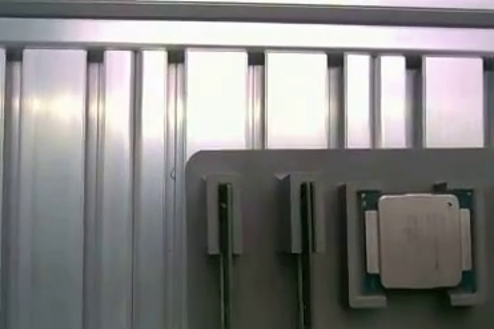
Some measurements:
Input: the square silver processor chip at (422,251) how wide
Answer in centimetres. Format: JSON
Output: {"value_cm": 4.3}
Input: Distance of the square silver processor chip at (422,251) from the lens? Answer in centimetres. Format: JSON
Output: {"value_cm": 23.7}
